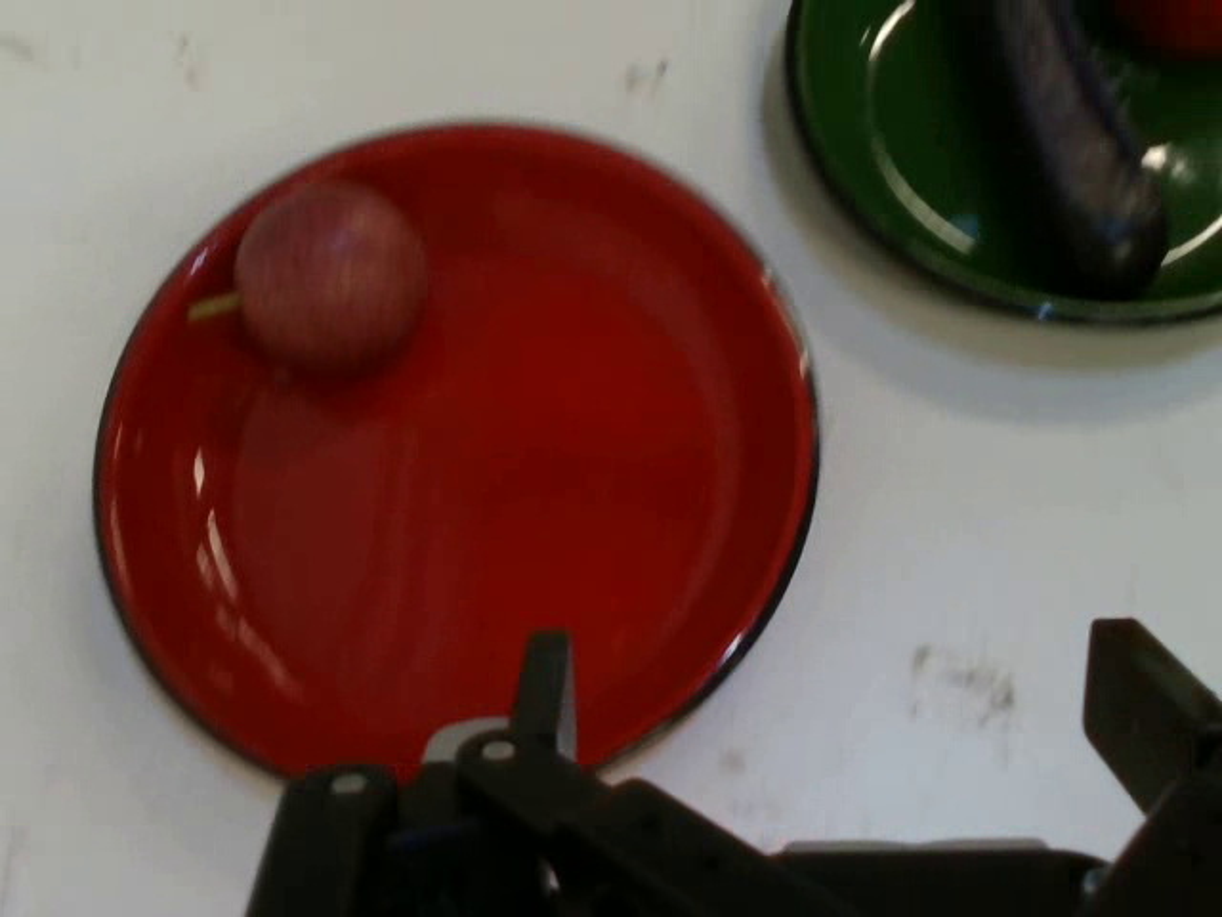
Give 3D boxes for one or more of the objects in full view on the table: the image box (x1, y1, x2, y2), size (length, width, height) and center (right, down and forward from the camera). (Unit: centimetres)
- red plate: [95, 126, 817, 778]; [23.9, 22.8, 3.5]; [-5.4, -0.9, 41.3] cm

